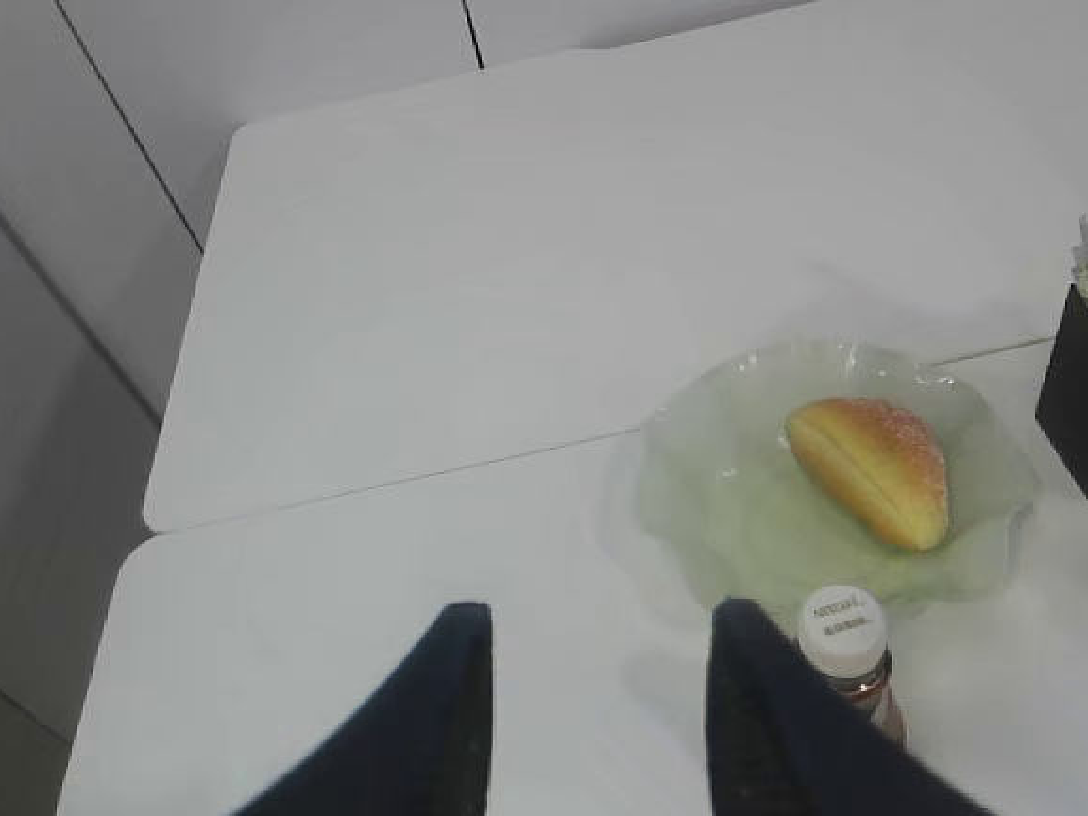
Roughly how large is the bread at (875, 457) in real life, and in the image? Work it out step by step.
True size ~ 10.2 cm
Edges: (813, 402), (946, 520)
Size in pixels = sqrt((946 - 813)**2 + (520 - 402)**2) = 178 px
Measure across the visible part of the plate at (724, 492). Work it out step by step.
True size ~ 21.6 cm
Edges: (637, 507), (1023, 454)
Size in pixels = sqrt((1023 - 637)**2 + (507 - 454)**2) = 390 px
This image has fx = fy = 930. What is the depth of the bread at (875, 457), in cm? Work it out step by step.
Distance = focal length * true size / size in pixels = 930 * 10.2 / 178 = 53.3 cm
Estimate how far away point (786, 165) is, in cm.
83.3
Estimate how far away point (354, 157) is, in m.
0.98
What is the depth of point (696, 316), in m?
0.72
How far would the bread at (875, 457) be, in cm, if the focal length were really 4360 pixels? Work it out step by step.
Distance = focal length * true size / size in pixels = 4360 * 10.2 / 178 = 249.8 cm
